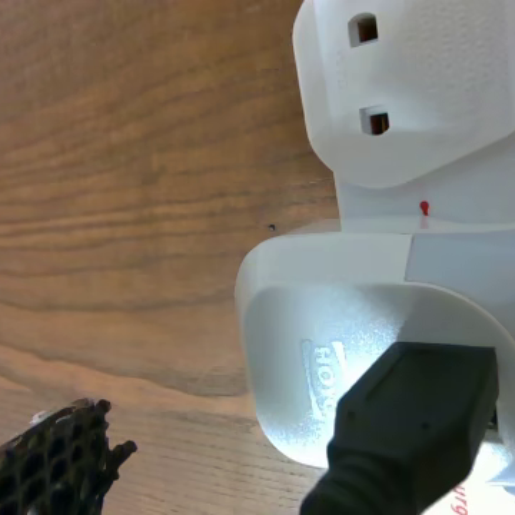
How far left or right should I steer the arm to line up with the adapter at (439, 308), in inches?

Right: 0.7 inches.

